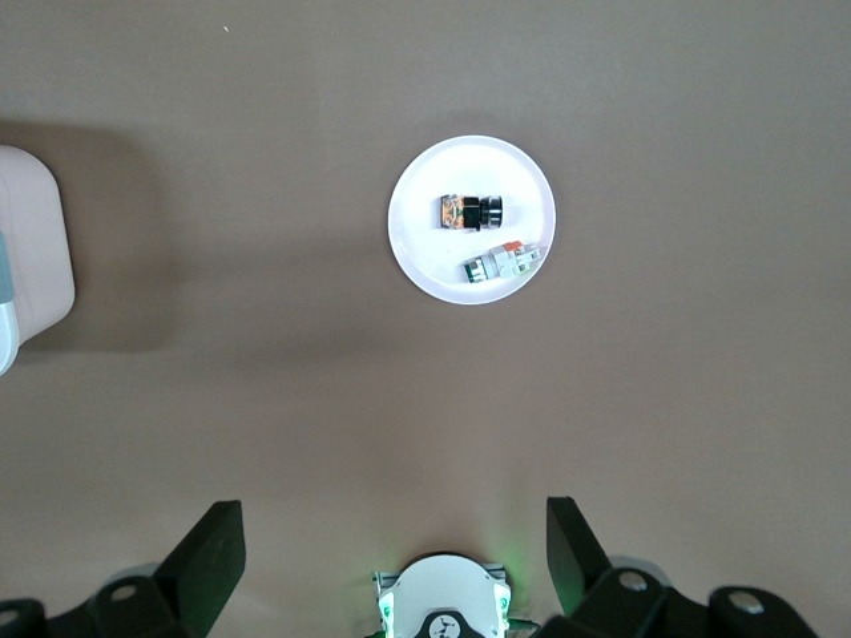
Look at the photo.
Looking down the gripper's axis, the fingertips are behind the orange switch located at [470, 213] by 395 millimetres.
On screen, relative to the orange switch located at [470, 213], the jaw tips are lower.
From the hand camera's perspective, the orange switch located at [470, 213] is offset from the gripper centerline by 128 millimetres up.
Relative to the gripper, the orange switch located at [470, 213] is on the right.
